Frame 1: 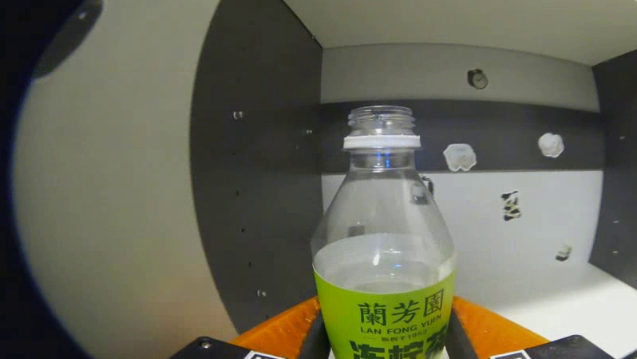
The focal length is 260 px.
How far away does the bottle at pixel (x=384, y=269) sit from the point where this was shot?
8.7 cm
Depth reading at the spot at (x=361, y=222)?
9.7 cm
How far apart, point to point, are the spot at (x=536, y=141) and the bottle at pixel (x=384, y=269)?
36.4 cm
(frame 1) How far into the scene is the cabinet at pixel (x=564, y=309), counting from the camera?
17.4 cm
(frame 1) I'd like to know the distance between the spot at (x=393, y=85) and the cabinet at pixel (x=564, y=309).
44.1 cm
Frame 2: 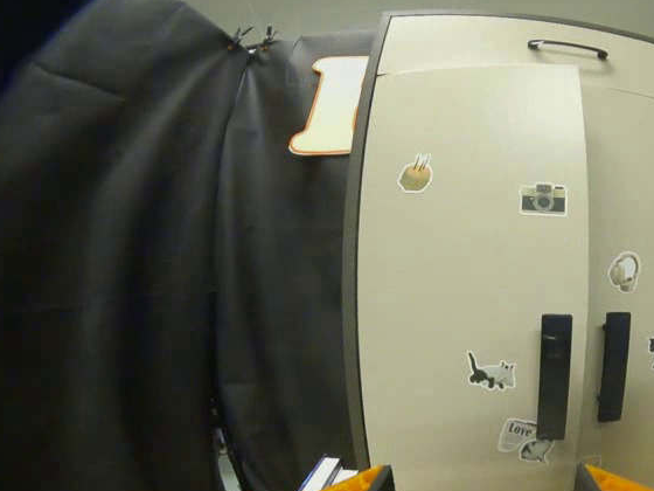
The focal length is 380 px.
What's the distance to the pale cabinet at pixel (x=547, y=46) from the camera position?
38.7 cm
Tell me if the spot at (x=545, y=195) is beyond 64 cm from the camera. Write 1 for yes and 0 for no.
0
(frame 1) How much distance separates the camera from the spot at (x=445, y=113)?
31.3 cm
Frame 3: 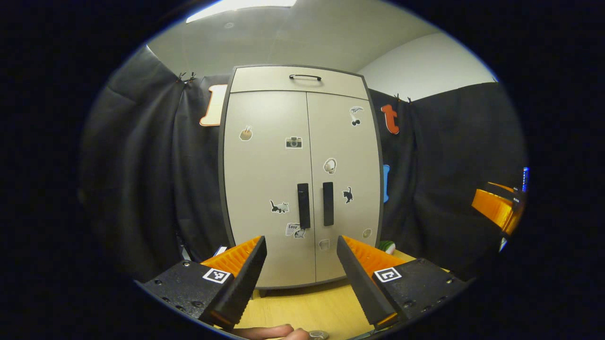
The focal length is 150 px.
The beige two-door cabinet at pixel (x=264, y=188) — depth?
39.4 cm
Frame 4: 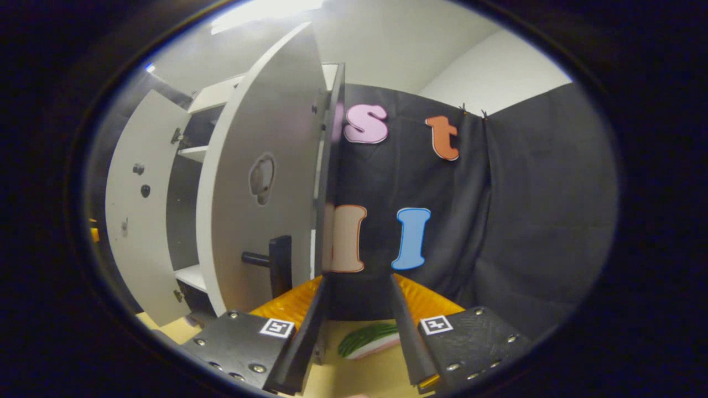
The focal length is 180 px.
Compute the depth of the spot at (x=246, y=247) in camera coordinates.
11.1 cm
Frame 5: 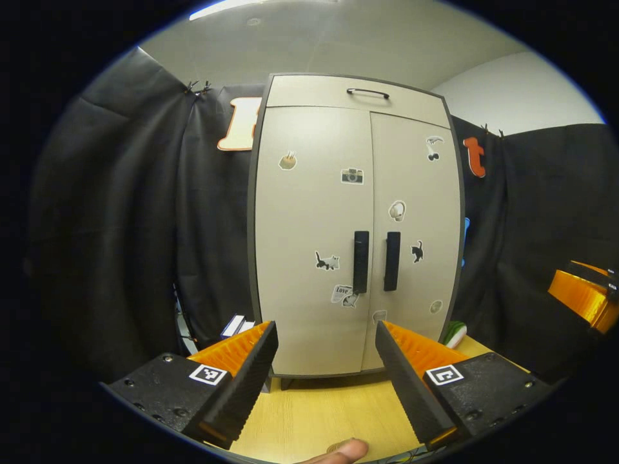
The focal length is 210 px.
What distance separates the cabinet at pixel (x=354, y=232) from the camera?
40.1 cm
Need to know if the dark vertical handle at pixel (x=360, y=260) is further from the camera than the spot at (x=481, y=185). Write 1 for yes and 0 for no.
0
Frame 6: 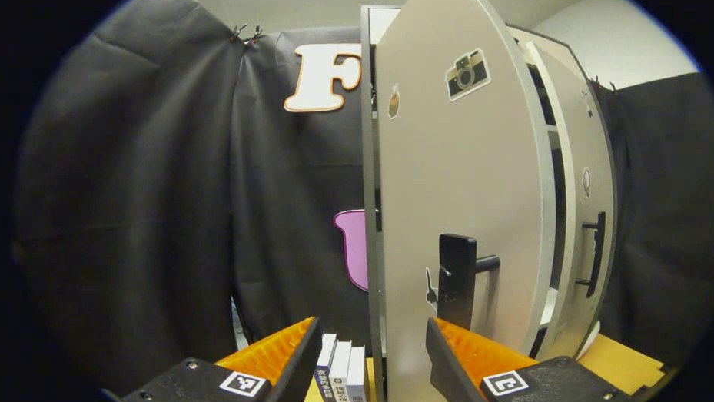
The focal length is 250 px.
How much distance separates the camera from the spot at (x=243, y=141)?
66.8 cm
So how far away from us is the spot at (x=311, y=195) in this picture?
70.9 cm
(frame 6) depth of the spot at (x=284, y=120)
69.1 cm
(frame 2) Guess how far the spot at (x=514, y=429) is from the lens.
28.8 cm
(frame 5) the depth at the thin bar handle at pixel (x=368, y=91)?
39.8 cm
